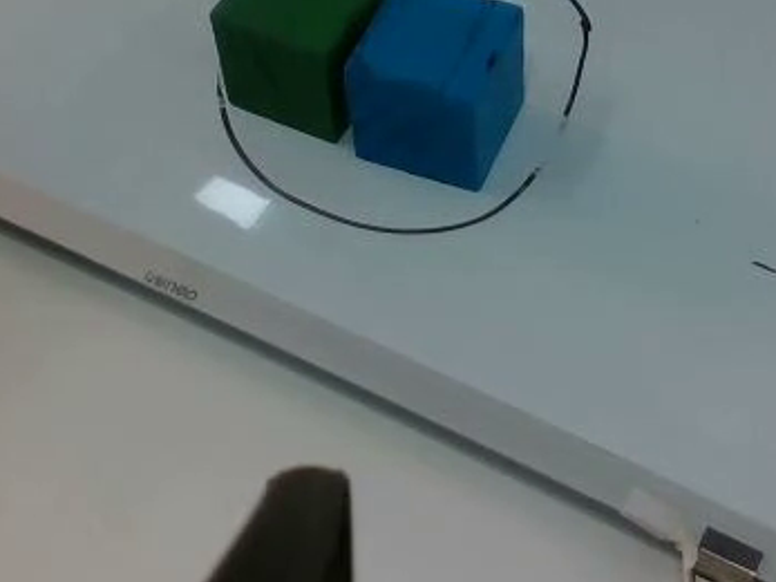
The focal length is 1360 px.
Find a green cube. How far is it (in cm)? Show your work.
Pixel: (294, 30)
Edges: (214, 9), (351, 52)
Span in the image = sqrt((351 - 214)**2 + (52 - 9)**2) = 144 px
Real span ~ 5.4 cm
Depth = focal length * real span / span in the image = 1360 * 5.4 / 144 = 51.0 cm
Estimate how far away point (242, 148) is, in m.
0.522
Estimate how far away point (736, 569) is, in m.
0.404
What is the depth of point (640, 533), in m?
0.416
